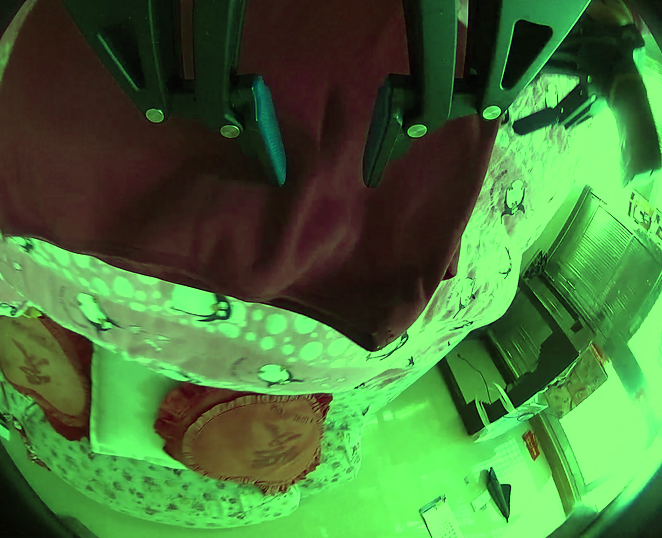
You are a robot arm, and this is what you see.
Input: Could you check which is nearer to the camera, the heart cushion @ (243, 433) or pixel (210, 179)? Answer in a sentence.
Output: That would be pixel (210, 179).
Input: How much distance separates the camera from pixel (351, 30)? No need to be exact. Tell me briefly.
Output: 0.10 m or so.
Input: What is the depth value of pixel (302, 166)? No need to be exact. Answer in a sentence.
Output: That's 0.13 m.
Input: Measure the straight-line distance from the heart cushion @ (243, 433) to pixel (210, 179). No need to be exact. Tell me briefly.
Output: Roughly 0.49 m in a straight line.
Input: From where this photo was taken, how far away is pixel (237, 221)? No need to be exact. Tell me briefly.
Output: Around 0.13 m.
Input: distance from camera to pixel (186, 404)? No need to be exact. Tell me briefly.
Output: 0.35 m.
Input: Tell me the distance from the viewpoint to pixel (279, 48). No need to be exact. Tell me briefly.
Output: 0.10 m.
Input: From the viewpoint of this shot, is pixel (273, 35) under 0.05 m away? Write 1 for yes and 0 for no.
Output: 0
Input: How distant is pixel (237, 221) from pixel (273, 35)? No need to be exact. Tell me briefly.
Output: Roughly 0.10 m in a straight line.
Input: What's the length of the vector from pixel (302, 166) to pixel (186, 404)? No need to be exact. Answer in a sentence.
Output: I'd say 0.47 m.
